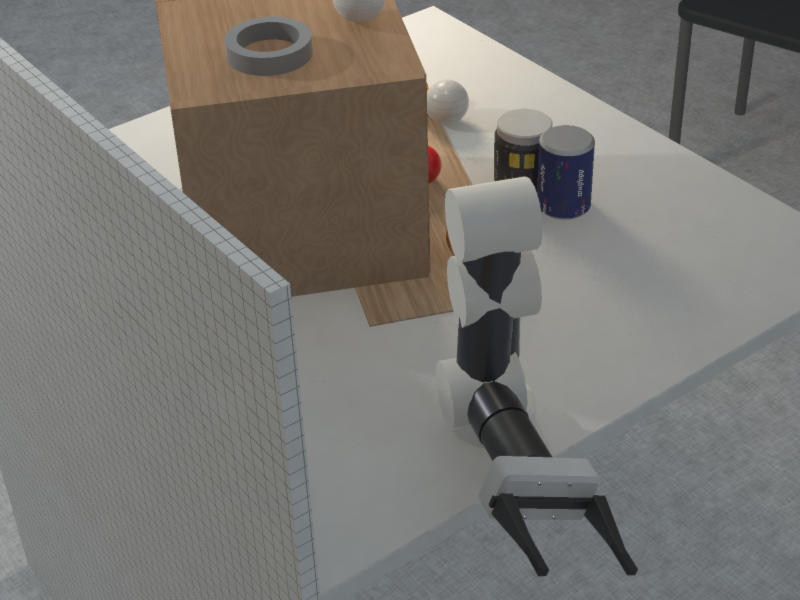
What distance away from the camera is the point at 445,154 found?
2.088 metres

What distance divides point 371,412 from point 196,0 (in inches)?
23.56

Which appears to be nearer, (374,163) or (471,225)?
(471,225)

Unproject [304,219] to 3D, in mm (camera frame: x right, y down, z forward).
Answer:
(-118, -99, 1765)

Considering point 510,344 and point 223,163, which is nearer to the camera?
point 510,344

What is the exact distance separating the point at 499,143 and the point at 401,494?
609mm

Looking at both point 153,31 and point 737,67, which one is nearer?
point 737,67

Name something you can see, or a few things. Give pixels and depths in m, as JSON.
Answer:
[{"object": "ball", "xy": [447, 101], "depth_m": 2.107}]

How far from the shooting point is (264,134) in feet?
5.513

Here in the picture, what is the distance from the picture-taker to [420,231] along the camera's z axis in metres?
1.811

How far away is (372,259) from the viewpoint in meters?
1.823

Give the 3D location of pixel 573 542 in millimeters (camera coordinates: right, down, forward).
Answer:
(308, 430, 2537)

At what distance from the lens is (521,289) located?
149.1 cm

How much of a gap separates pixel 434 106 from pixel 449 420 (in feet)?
2.275

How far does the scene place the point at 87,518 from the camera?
2.026 m

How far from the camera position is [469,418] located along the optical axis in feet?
5.019

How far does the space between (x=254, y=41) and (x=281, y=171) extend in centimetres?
17.3

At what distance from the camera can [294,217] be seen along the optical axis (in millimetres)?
1760
